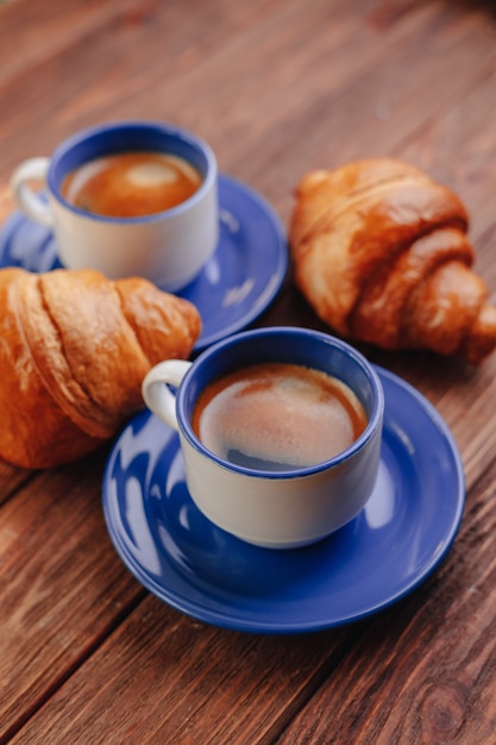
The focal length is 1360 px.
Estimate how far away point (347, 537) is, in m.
0.465
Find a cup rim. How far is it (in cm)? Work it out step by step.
Pixel: (283, 333)
Edge pixels: (176, 405), (383, 400)
Apparent size = √((383 − 176)² + (405 − 400)²) = 207 px
True size ≈ 6.7 cm
Distance = focal length × true size / apparent size = 1360 × 6.7 / 207 = 44.0 cm
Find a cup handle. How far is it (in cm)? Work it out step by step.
Pixel: (162, 389)
Edge pixels: (159, 418), (169, 360)
Apparent size = √((169 − 159)² + (418 − 360)²) = 59 px
True size ≈ 2.0 cm
Distance = focal length × true size / apparent size = 1360 × 2.0 / 59 = 46.1 cm
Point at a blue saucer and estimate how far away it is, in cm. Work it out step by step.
Pixel: (288, 575)
Edge pixels: (117, 546), (459, 514)
Apparent size = √((459 − 117)² + (546 − 514)²) = 343 px
True size ≈ 11.7 cm
Distance = focal length × true size / apparent size = 1360 × 11.7 / 343 = 46.4 cm
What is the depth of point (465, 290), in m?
0.522
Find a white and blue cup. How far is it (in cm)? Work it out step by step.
Pixel: (281, 489)
Edge pixels: (200, 356), (345, 523)
Apparent size = √((345 − 200)² + (523 − 356)²) = 221 px
True size ≈ 7.2 cm
Distance = focal length × true size / apparent size = 1360 × 7.2 / 221 = 44.3 cm
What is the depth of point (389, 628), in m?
0.450
